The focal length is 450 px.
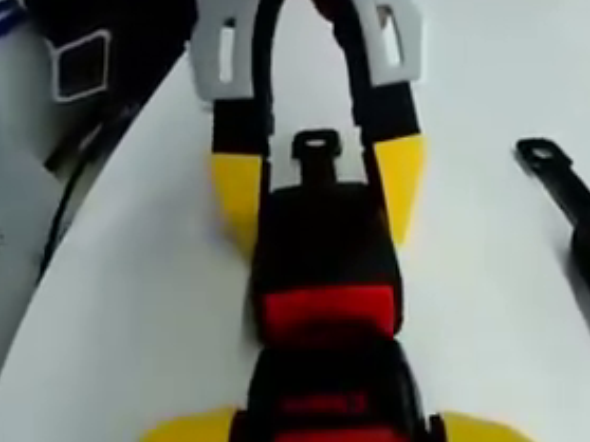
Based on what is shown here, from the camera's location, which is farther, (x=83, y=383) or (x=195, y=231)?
(x=195, y=231)

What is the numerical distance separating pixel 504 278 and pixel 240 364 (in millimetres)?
112

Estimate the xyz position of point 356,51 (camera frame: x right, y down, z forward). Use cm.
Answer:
(2.5, -7.1, 17.5)

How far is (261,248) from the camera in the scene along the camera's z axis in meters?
0.160

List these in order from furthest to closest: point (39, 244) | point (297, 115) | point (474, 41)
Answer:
point (474, 41) → point (297, 115) → point (39, 244)

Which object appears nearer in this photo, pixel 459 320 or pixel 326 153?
pixel 459 320

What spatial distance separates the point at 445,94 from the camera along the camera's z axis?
0.996 ft

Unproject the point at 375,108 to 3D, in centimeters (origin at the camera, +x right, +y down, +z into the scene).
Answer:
(3.2, -4.5, 17.4)

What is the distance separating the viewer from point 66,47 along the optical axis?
151.0 centimetres

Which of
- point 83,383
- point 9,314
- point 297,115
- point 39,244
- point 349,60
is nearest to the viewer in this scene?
point 83,383

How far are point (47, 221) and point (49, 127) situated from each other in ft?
6.055

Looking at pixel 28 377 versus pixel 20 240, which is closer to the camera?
pixel 28 377

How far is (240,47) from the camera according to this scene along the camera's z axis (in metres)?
0.172

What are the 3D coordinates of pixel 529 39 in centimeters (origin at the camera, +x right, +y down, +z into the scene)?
(24.8, -19.6, 40.0)

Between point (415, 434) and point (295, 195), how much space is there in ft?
0.359

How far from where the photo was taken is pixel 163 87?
37.7cm

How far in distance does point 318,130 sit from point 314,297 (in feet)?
0.503

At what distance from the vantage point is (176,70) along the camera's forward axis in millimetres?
410

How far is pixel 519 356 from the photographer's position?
14.1cm

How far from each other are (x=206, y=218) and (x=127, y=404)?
105mm

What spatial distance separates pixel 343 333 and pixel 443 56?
0.317 meters

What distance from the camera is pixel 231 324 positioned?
0.561ft

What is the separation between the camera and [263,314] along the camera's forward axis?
0.142 metres
